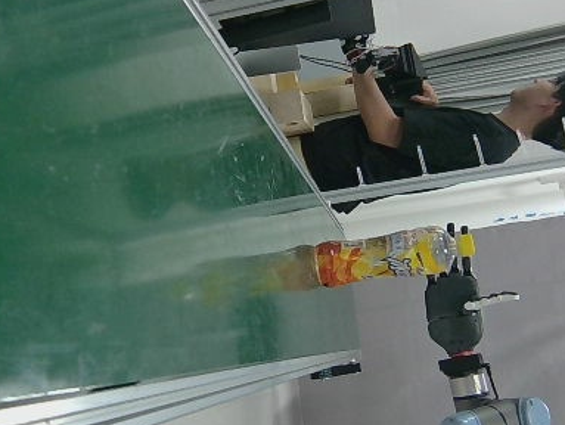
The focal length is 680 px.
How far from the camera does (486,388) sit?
4.354 ft

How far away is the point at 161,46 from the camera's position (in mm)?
383

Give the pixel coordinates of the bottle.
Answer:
[385, 258]

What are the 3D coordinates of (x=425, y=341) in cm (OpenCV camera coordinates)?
(35.6, 32.2, 170.1)

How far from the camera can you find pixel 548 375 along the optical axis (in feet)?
5.383

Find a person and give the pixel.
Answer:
[444,132]

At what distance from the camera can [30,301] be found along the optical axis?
207 millimetres

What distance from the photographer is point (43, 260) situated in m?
0.217

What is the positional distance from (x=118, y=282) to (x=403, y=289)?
4.967 ft

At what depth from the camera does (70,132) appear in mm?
250

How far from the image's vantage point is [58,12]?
256 mm

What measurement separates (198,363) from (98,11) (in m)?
0.185

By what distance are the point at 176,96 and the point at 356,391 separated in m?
1.440

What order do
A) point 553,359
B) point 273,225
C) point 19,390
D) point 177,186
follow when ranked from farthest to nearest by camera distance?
point 553,359
point 273,225
point 177,186
point 19,390

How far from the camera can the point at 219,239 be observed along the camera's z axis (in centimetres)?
44.4

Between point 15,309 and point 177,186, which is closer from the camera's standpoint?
point 15,309

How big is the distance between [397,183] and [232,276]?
4.468 ft

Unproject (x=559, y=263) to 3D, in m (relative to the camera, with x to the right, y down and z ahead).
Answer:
(0.675, 0.124, 1.669)

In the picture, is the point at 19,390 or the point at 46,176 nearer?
the point at 19,390
